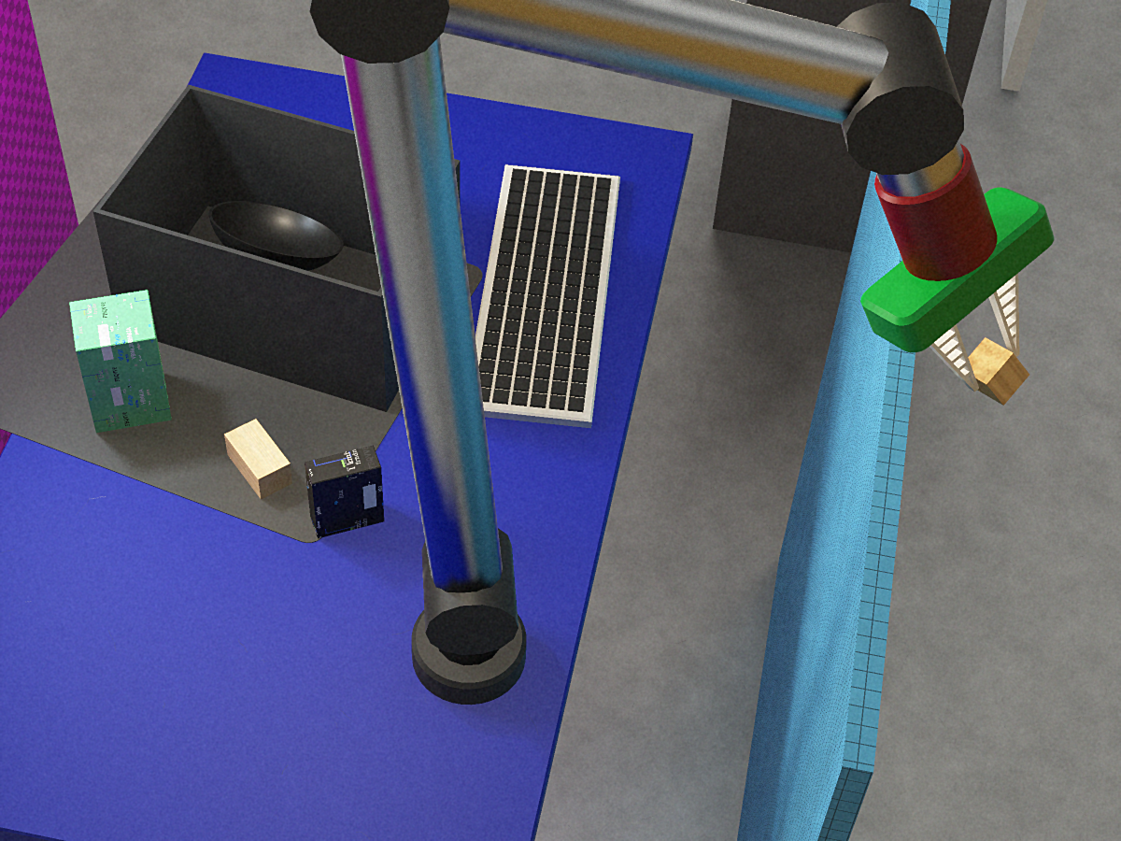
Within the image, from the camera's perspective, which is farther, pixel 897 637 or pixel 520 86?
pixel 520 86

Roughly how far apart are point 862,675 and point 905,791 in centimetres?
135.4

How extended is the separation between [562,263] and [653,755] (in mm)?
849

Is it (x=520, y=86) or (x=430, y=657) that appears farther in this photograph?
(x=520, y=86)

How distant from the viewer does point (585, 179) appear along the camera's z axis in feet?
6.662

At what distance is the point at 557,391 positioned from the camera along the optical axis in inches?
72.23

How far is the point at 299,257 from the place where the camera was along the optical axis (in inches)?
71.44

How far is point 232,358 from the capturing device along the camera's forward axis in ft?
6.073

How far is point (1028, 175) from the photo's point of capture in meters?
3.278

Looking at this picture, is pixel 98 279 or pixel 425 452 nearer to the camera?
pixel 425 452

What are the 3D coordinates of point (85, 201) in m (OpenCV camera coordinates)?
(-0.818, -0.377, 3.135)

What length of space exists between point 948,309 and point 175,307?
844 mm

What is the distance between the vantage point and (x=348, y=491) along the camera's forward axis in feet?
5.536

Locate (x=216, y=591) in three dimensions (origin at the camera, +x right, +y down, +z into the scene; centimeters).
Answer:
(-31.9, 15.9, 168.6)

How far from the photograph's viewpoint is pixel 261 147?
189.7cm

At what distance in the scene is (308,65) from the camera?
3.383 meters

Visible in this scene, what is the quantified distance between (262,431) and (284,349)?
9.3 centimetres

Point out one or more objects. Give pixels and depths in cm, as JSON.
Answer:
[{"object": "box", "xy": [120, 361], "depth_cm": 172.6}, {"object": "keyboard", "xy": [546, 295], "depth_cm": 191.9}]
